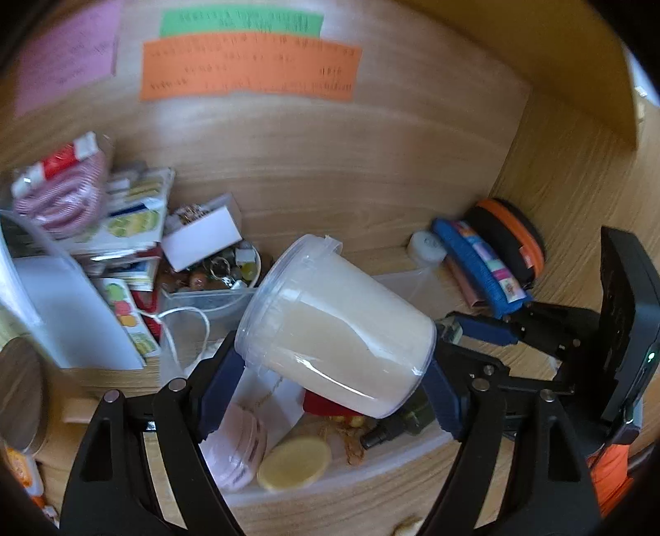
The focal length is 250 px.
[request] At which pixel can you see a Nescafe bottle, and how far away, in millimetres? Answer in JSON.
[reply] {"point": null, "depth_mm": null}
[request] Locate a white box with one point. Answer in JSON.
[reply] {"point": [202, 239]}
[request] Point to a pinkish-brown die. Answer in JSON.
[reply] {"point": null}
